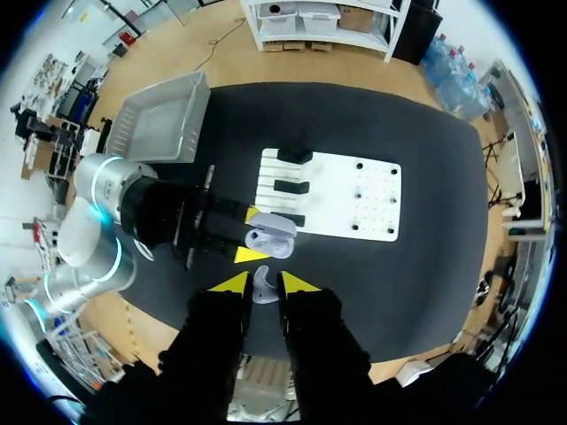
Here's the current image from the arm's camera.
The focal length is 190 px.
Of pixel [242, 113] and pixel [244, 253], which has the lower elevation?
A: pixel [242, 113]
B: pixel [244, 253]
A

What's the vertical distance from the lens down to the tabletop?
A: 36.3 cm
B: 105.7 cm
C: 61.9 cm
A

